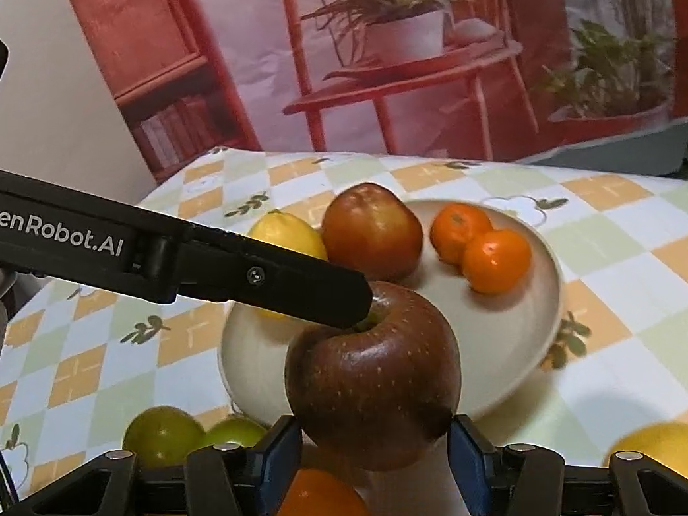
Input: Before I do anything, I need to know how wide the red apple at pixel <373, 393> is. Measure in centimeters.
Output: 5.2 centimeters
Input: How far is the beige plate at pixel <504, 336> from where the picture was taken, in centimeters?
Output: 26.0 centimeters
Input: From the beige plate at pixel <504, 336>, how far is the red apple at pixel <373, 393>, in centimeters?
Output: 14.9 centimeters
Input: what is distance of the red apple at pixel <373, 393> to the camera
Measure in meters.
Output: 0.130 meters
